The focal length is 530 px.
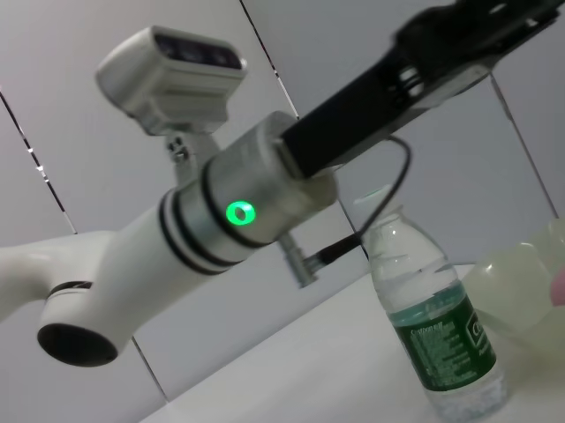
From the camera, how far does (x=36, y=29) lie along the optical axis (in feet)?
2.561

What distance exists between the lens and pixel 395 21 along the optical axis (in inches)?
25.33

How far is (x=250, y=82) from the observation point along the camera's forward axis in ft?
2.948

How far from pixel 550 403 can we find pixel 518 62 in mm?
327

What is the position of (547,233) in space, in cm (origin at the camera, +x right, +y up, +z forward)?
(25.3, -2.1, 52.7)

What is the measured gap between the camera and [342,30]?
732 mm

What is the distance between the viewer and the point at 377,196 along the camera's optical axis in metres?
0.385

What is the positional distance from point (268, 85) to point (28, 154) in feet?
1.278

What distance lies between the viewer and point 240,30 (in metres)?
0.904

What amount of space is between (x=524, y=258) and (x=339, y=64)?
0.389 m

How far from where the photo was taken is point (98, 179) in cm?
78.6

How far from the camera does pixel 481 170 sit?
0.633 metres

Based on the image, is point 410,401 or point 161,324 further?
point 161,324

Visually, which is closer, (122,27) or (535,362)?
(535,362)

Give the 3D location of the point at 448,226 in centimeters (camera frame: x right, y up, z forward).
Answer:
(21.6, -1.8, 72.8)

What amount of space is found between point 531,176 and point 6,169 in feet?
2.194

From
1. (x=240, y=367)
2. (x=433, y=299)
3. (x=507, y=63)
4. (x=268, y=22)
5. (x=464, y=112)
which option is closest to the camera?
(x=433, y=299)
